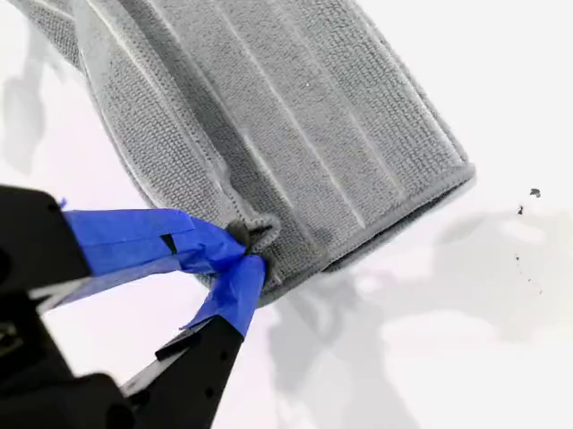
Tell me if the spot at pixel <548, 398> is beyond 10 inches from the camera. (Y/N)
N
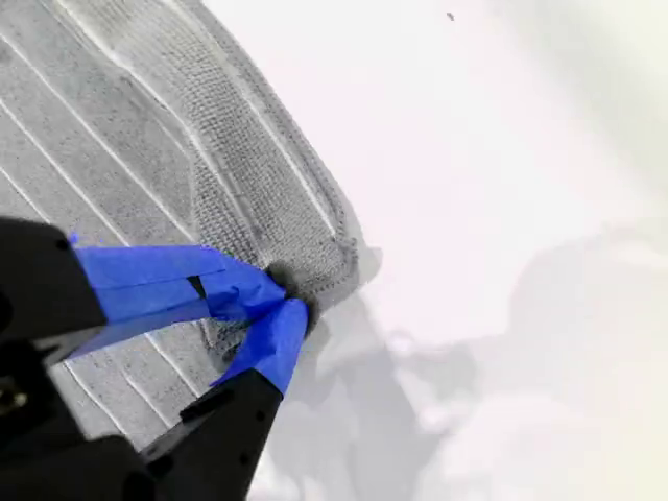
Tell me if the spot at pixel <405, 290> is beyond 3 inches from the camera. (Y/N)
Y
